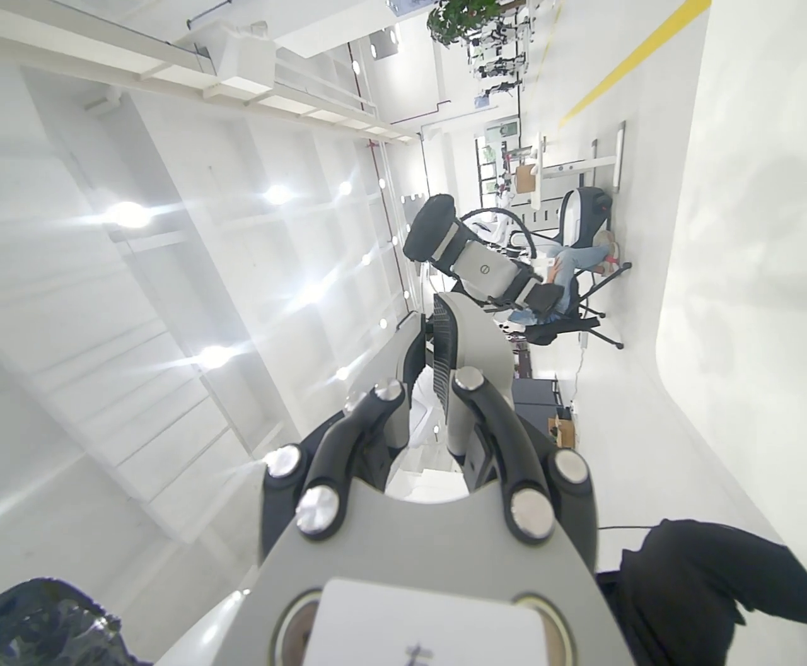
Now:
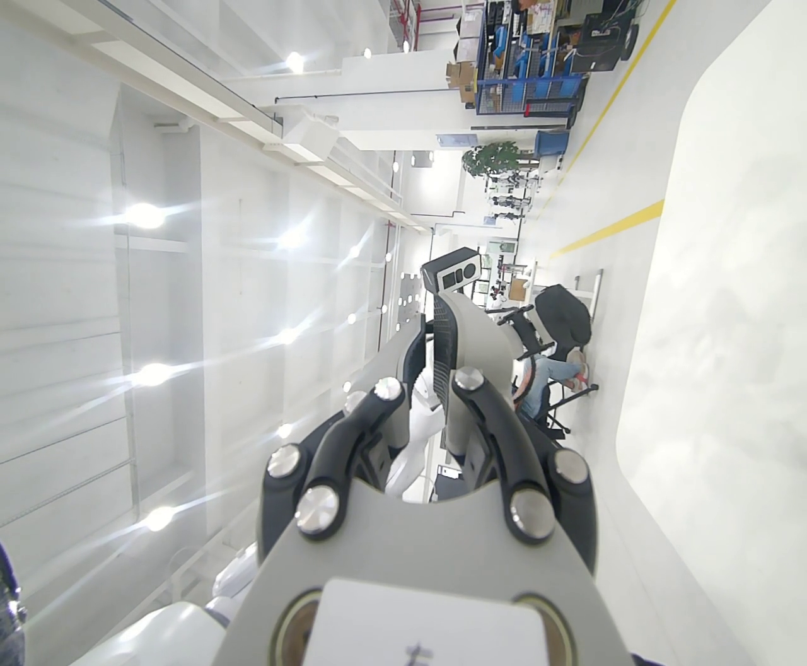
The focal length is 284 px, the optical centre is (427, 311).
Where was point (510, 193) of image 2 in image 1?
[499, 54]
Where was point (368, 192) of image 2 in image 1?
[336, 112]
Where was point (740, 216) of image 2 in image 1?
out of view
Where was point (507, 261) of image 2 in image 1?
[511, 147]
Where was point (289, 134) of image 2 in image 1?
[221, 67]
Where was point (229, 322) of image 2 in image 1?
[255, 296]
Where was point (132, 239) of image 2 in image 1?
[132, 243]
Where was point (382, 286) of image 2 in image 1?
[385, 217]
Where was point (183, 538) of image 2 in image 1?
hidden
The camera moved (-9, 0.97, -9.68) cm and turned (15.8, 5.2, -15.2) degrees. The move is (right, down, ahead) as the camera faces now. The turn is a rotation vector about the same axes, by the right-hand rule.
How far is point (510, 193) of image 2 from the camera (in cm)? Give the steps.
In image 1: (499, 54)
Lens distortion: small
Corrected for the turn = (499, 54) rotated by (-15.8, -5.2, 15.2) degrees = (506, 192)
Disparity in x = 506 - 510 = -4 px, too small to triangulate
Depth ≈ 655.8 cm
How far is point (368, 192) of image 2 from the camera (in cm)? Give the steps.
In image 1: (336, 112)
Lens distortion: small
Corrected for the turn = (336, 112) rotated by (-15.8, -5.2, 15.2) degrees = (362, 191)
Disparity in x = 362 - 368 = -6 px, too small to triangulate
Depth ≈ 600.4 cm
